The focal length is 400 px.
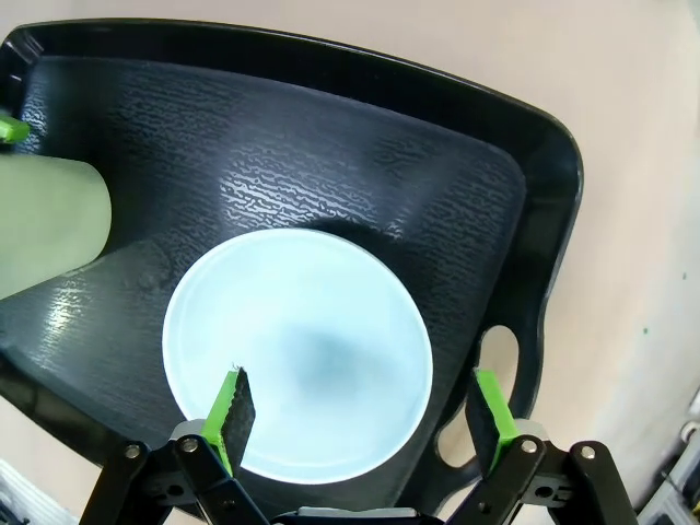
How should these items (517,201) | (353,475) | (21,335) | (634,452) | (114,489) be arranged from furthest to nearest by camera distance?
(634,452) → (21,335) → (517,201) → (353,475) → (114,489)

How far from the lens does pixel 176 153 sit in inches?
7.73

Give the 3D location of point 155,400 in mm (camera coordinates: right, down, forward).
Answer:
(-129, 84, 225)

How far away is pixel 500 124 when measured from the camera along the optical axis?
16.9cm

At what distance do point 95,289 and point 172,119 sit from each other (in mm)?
116

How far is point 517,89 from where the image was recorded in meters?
0.175

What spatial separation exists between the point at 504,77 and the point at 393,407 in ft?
0.549

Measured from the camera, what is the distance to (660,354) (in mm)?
1093

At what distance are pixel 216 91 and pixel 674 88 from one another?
267mm

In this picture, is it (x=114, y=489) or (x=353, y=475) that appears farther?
(x=353, y=475)

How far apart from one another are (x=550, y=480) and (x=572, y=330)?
0.133 meters

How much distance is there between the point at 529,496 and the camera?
8.7cm

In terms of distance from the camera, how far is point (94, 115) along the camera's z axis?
19.6 cm

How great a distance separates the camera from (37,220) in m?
0.142

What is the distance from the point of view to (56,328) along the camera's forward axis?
22.2 cm

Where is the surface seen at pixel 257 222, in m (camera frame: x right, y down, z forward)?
(-0.050, -0.025, 0.198)

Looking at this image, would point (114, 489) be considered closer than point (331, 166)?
Yes

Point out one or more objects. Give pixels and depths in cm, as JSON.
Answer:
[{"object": "light blue bowl", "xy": [299, 349], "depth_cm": 17.8}]
